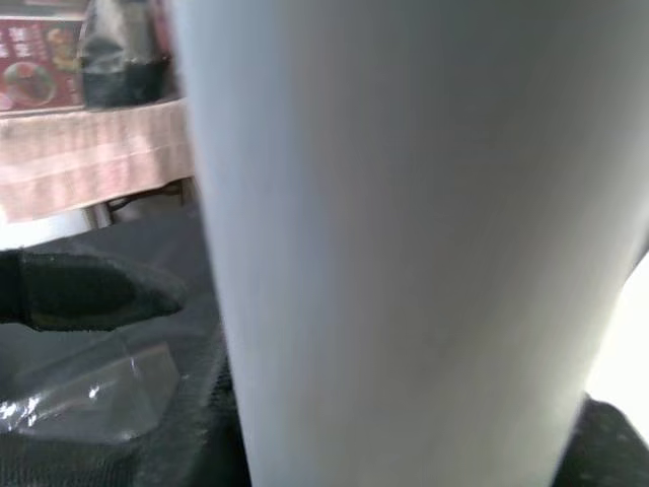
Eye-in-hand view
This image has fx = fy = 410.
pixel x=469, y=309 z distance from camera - 5.1 cm.
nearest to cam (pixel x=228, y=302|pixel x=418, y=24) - Pixel x=418, y=24.
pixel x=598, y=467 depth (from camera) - 6.0 cm.
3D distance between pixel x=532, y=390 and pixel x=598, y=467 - 1.6 cm.
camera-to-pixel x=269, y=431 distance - 6.6 cm.
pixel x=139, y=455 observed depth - 6.1 cm.
